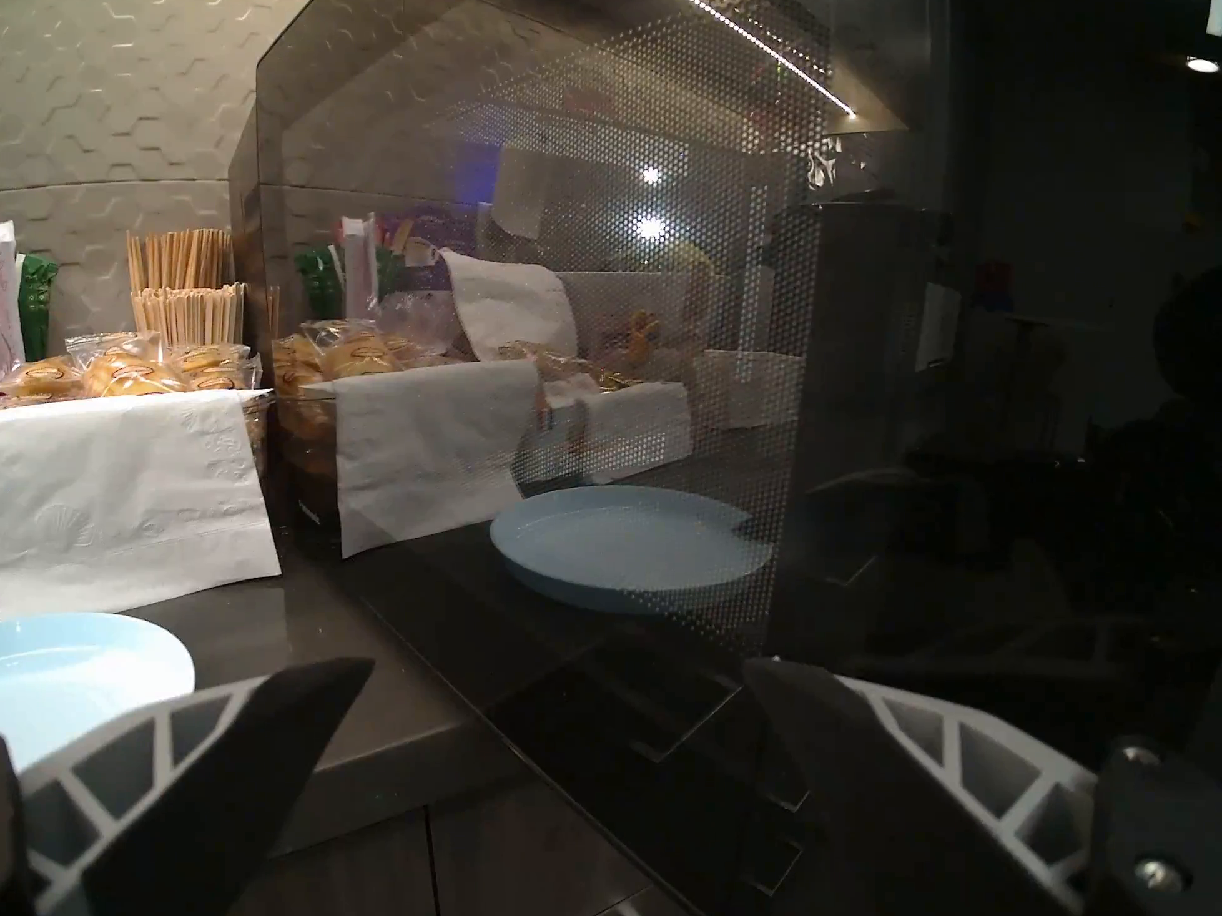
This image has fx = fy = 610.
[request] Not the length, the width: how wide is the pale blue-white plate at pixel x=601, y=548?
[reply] 3.3 cm
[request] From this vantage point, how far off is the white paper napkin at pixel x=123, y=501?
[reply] 31.4 cm
